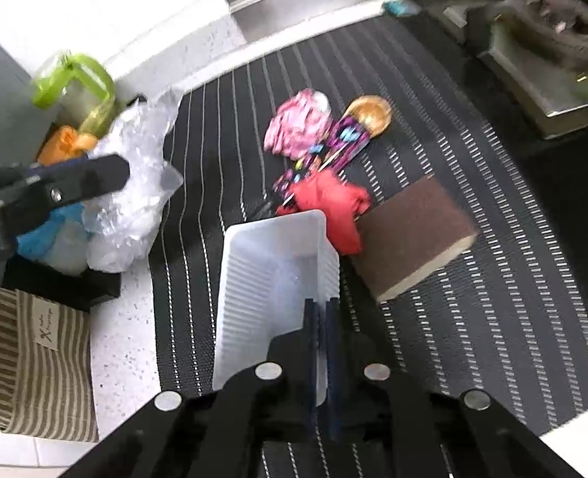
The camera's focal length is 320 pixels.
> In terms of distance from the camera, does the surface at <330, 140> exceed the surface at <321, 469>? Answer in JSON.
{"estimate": true}
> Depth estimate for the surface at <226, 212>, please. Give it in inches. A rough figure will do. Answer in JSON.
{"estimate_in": 10}
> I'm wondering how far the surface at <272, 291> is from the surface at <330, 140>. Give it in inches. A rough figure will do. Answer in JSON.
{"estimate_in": 4}
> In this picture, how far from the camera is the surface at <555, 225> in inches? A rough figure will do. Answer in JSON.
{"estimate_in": 6}
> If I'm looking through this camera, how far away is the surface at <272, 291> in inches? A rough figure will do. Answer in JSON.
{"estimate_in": 6}
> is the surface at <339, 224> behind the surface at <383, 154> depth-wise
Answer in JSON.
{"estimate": false}
